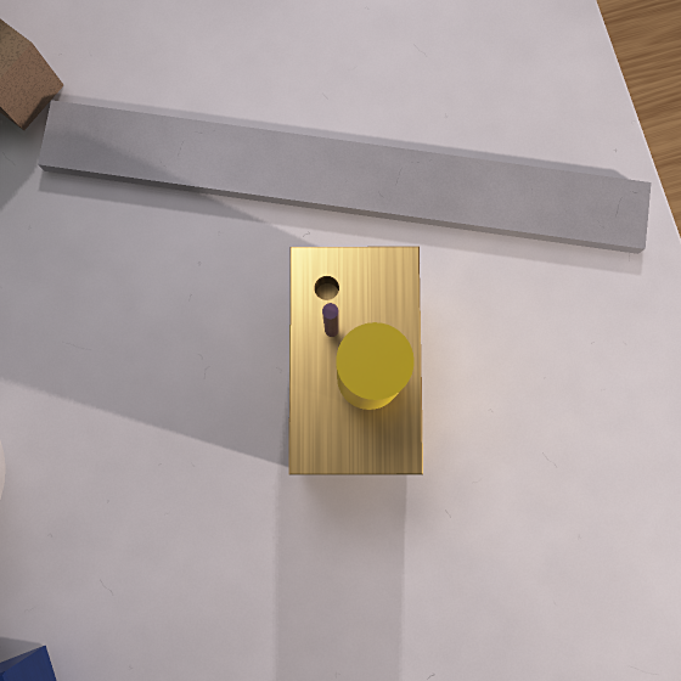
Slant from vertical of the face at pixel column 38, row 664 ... 0 degrees
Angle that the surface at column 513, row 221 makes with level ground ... 0 degrees
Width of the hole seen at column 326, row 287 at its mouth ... 10 mm
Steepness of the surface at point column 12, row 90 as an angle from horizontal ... 90 degrees
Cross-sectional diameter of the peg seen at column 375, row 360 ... 24 mm
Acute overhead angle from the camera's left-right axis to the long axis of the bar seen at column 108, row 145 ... 8 degrees
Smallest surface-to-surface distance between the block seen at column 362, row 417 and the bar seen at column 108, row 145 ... 32 mm
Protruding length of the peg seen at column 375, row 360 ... 54 mm
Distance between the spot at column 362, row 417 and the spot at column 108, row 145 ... 192 mm
